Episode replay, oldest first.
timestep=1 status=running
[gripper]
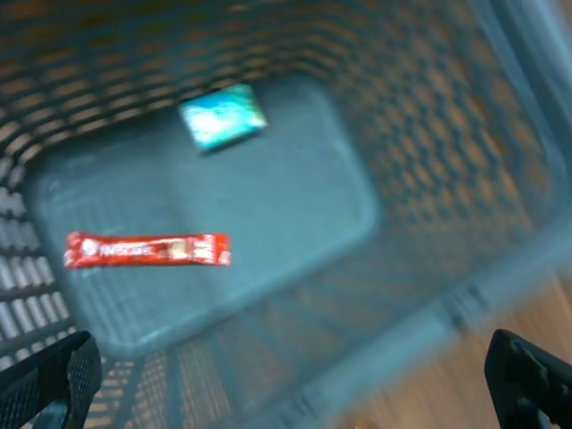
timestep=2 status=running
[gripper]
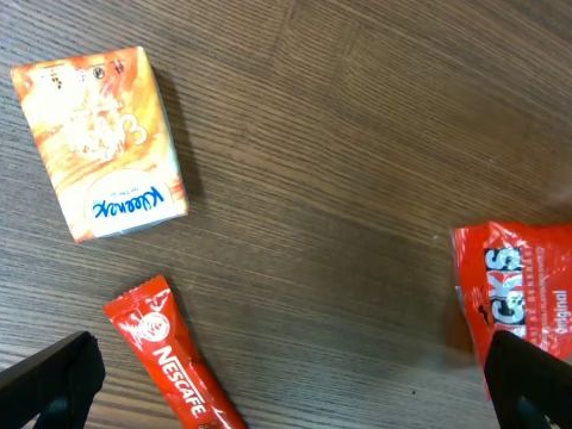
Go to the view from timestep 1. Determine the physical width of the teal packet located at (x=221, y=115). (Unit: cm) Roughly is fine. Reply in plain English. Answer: Around 8 cm, I'd say.
